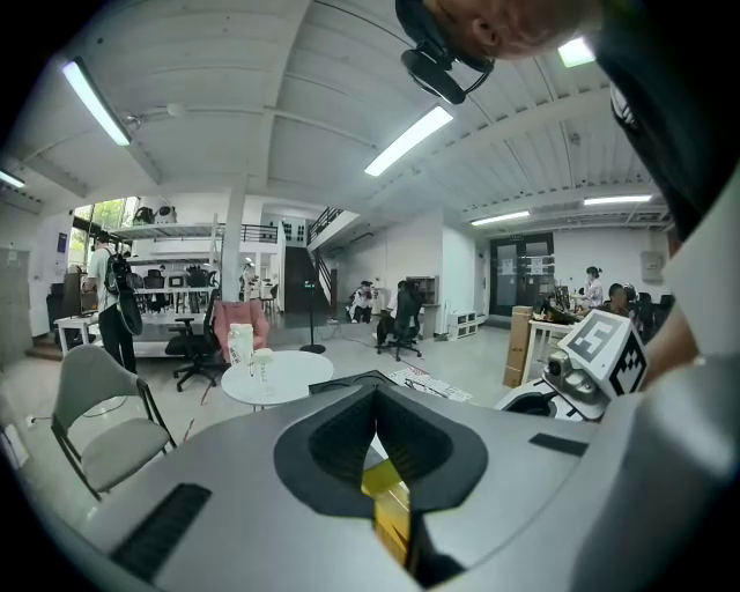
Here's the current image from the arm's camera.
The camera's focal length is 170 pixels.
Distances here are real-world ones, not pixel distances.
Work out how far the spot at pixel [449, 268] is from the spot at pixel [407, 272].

1.00 m

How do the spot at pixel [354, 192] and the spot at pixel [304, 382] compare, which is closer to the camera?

the spot at pixel [304, 382]

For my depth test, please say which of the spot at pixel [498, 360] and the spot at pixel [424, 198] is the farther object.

the spot at pixel [424, 198]

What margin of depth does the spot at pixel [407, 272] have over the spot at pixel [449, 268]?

0.60 m

